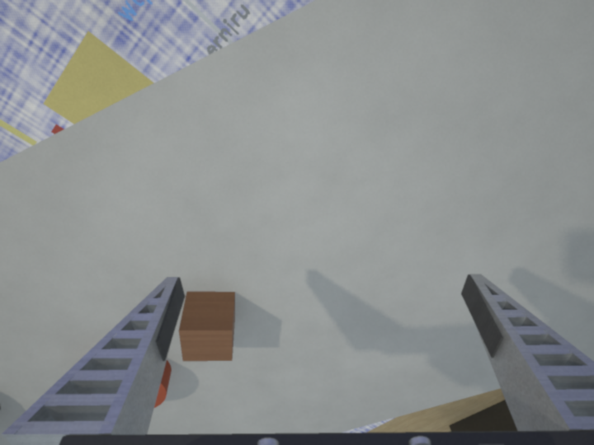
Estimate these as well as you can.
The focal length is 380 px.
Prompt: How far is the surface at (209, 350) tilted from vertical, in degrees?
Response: 90 degrees.

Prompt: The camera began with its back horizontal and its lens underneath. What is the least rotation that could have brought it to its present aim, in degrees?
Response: 37 degrees.

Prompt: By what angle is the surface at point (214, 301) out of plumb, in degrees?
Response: 0 degrees.

